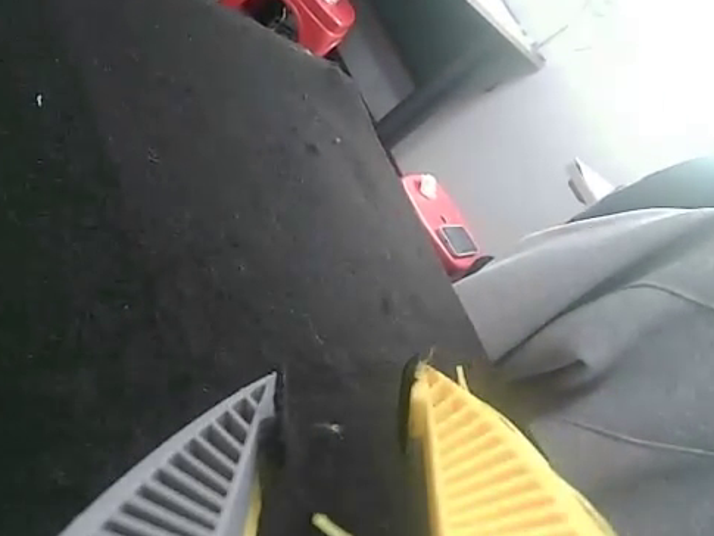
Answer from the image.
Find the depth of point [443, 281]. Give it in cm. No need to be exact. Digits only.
50

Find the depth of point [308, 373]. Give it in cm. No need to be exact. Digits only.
32

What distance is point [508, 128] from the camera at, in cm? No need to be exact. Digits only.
252

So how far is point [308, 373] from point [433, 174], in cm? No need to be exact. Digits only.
239

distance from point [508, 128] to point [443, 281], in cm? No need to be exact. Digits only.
214

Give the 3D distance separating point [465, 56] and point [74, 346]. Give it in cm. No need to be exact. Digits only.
233

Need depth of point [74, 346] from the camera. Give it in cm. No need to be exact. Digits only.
23

